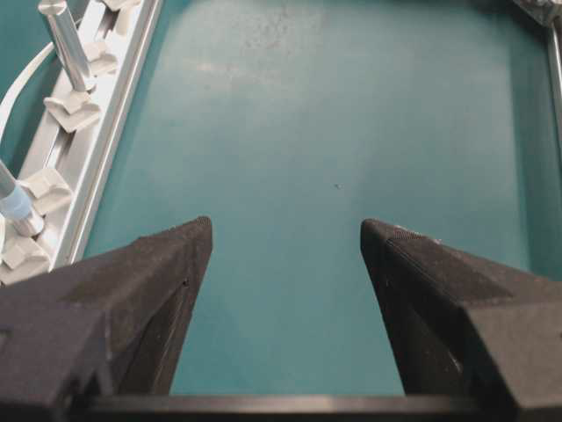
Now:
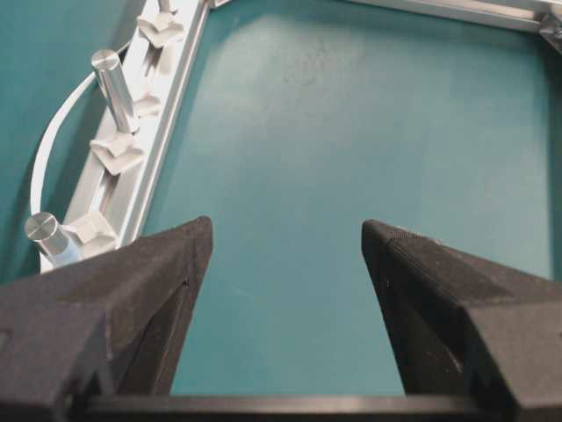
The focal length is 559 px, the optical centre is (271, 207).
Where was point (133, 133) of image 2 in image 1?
[89, 91]
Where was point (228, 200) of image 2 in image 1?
[192, 161]
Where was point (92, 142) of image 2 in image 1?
[46, 100]
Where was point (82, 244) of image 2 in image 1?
[36, 199]
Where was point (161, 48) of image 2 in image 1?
[117, 11]
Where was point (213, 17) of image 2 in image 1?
out of view
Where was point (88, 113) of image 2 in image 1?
[46, 82]
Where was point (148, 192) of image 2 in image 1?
[108, 153]
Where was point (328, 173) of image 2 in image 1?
[294, 131]
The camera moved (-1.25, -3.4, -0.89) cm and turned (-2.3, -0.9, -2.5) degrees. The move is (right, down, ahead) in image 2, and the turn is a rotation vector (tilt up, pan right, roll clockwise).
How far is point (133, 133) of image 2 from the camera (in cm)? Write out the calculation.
Match in image 1: (89, 91)
Lens distortion: small
Corrected for the turn = (89, 91) rotated by (2.3, 0.9, 2.5) degrees = (103, 60)
Disparity in y = 60 - 133 = -73 px
Pixels from centre = 60 - 207 = -147 px
Depth = (focal length * move down - pixels from centre * move ahead) / disparity = (559 * (-3.4) - (-147) * (-0.89)) / (-73) = (-1900.6 - 130.83) / (-73) = -2031.43 / (-73) = 27.8 cm
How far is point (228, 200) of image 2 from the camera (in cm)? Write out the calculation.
Match in image 1: (192, 161)
Lens distortion: small
Corrected for the turn = (192, 161) rotated by (2.3, 0.9, 2.5) degrees = (203, 135)
Disparity in y = 135 - 200 = -65 px
Pixels from centre = 135 - 207 = -72 px
Depth = (focal length * move down - pixels from centre * move ahead) / disparity = (559 * (-3.4) - (-72) * (-0.89)) / (-65) = (-1900.6 - 64.08) / (-65) = -1964.68 / (-65) = 30.2 cm
